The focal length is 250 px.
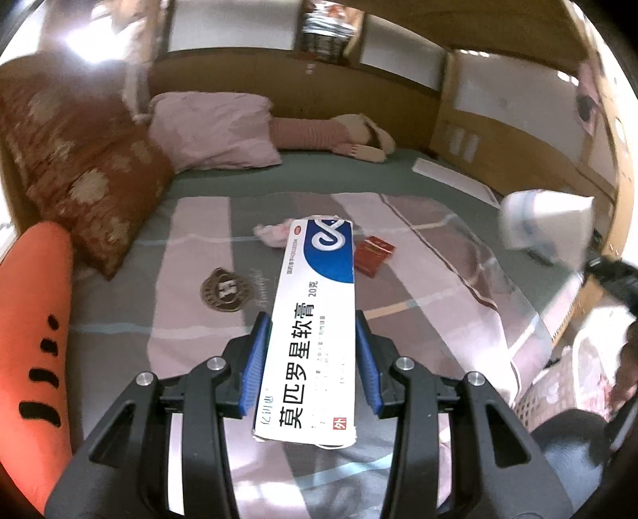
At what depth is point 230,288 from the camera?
0.346m

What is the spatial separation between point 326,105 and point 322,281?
1.420 metres

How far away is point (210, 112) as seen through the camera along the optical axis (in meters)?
0.735

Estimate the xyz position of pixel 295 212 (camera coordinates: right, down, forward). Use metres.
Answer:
(-0.033, -0.104, 0.555)

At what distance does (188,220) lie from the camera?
1.546ft

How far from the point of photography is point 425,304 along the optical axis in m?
0.374

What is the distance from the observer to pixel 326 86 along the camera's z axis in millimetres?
1155

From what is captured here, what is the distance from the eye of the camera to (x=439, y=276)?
0.437 metres

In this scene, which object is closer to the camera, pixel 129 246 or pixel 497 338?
pixel 497 338

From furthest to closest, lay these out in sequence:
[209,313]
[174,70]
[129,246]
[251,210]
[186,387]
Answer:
1. [174,70]
2. [251,210]
3. [129,246]
4. [209,313]
5. [186,387]

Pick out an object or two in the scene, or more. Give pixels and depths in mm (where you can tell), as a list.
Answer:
- striped plush toy (331, 134): 1013 mm
- crumpled pink tissue (273, 234): 412 mm
- red packet (374, 254): 425 mm
- brown patterned cushion (88, 180)
- orange bolster (32, 343)
- wooden headboard (319, 86): 1146 mm

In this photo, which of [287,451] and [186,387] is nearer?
[186,387]

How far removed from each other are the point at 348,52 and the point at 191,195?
140.1 cm

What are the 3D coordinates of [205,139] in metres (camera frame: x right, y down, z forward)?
(-0.340, -0.389, 0.687)

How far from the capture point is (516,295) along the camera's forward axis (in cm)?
41.4

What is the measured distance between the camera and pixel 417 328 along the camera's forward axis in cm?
33.2

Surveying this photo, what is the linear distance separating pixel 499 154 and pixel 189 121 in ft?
5.356

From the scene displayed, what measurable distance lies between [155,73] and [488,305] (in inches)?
62.77
